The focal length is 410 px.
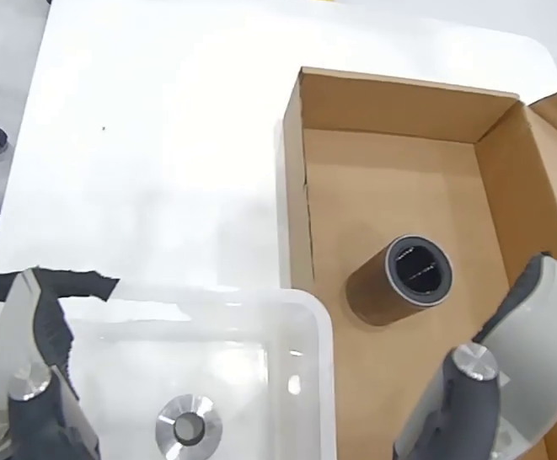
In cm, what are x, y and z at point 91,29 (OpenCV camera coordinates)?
(-18.5, -19.6, 38.8)

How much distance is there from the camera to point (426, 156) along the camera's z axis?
1.299ft

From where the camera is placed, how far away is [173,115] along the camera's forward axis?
1.205 ft

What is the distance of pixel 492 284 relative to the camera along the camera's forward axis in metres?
0.35

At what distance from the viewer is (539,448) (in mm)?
304

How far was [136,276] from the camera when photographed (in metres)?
0.30

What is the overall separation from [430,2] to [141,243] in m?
1.53

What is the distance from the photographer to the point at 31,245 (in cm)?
29.6

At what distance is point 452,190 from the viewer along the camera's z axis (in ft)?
1.26

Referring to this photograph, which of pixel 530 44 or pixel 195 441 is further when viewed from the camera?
pixel 530 44

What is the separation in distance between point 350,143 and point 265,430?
10.24 inches

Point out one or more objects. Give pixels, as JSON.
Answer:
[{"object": "clear bin", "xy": [216, 306]}]

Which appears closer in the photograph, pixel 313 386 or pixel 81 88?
pixel 313 386

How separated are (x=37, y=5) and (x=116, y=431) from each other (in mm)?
1304

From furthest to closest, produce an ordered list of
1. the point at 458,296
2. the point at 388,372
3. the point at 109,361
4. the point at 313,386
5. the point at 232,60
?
the point at 232,60 → the point at 458,296 → the point at 388,372 → the point at 109,361 → the point at 313,386

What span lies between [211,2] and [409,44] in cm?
22.8

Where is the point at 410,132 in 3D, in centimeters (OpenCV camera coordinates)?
(12.7, -9.5, 39.5)

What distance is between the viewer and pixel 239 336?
292mm
